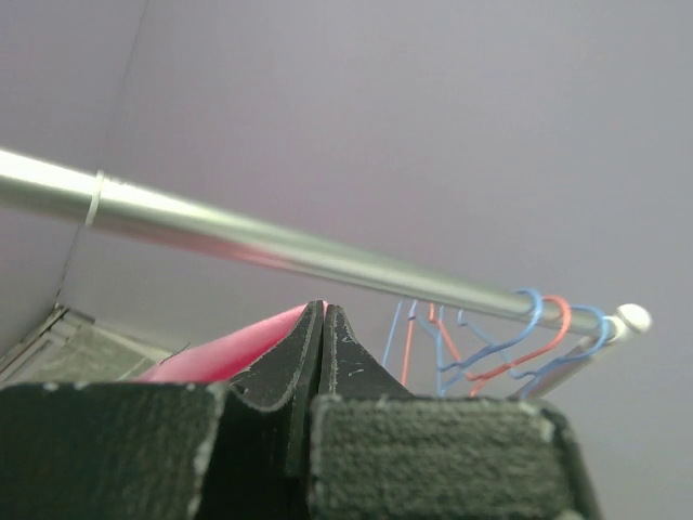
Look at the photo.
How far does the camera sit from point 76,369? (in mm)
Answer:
644 mm
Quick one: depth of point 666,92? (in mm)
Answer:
449 mm
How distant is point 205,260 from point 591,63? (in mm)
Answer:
559 mm
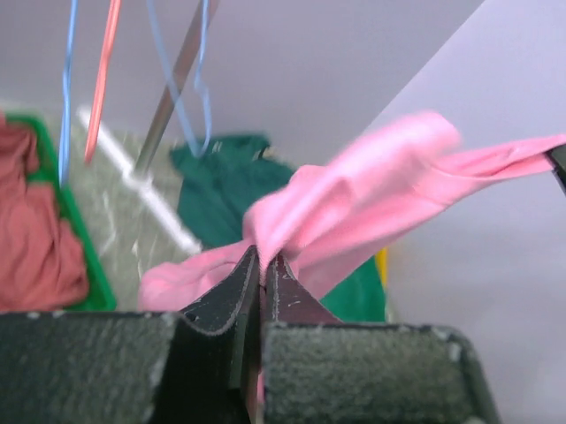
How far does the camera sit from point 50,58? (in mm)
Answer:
589 mm
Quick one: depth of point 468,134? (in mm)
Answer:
778 mm
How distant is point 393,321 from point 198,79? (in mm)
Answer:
705 mm
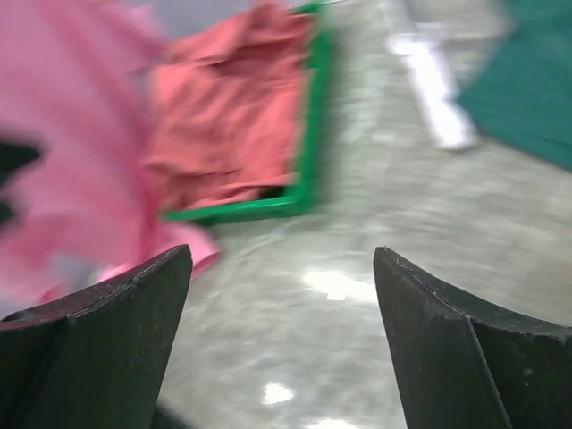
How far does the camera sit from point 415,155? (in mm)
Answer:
429 mm
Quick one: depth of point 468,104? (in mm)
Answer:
398 mm
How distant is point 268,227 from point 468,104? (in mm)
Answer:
294 mm
